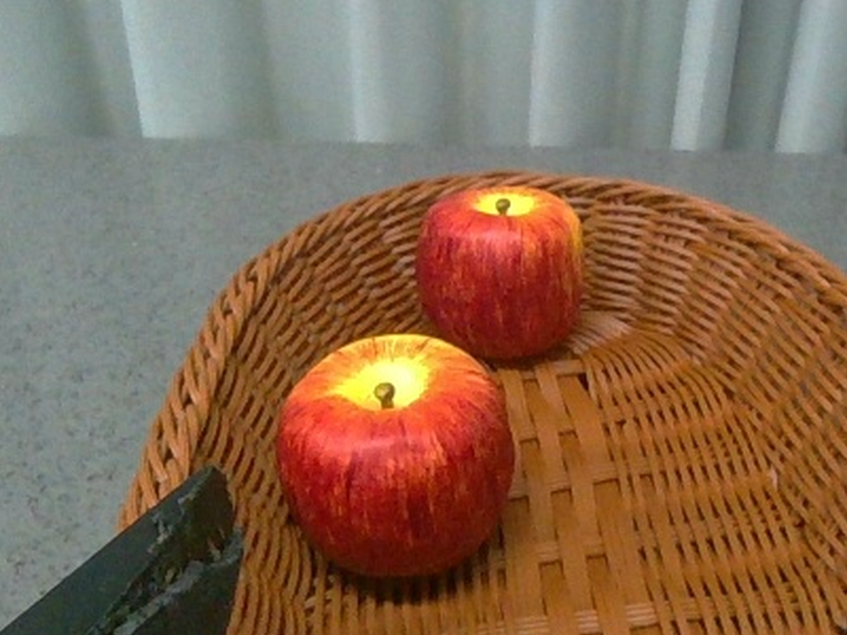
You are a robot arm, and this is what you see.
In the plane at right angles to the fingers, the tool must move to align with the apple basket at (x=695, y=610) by 52 mm to the right and 140 mm down.
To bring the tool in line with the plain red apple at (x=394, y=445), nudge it left.
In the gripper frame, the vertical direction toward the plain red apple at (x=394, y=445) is down.
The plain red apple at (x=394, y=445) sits 233 mm from the camera.
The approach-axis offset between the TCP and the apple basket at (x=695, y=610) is 97 mm.
